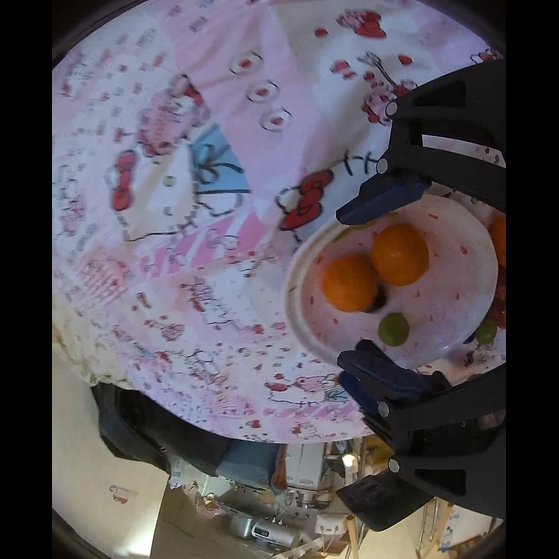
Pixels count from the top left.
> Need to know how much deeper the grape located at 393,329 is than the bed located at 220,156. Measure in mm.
69
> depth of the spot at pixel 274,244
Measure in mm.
146
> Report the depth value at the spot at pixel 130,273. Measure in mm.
205
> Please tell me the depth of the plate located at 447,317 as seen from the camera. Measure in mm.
177
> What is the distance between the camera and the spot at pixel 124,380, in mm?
562
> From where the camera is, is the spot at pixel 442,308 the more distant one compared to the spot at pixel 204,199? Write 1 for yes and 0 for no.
1
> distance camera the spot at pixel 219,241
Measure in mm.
148
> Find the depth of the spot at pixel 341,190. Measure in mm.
126
